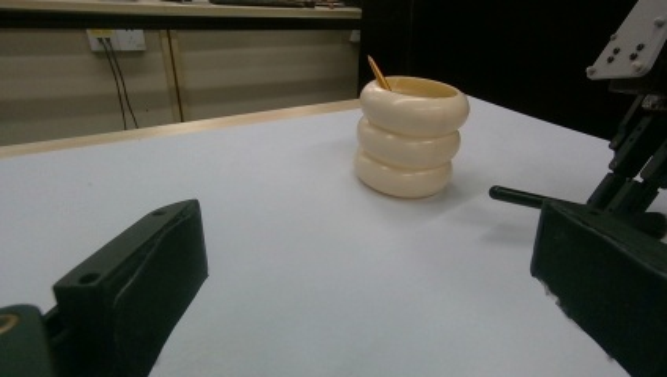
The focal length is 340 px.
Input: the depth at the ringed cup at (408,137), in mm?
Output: approximately 305mm
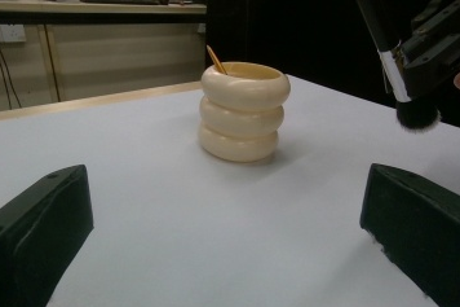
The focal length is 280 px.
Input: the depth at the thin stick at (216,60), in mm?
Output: approximately 331mm
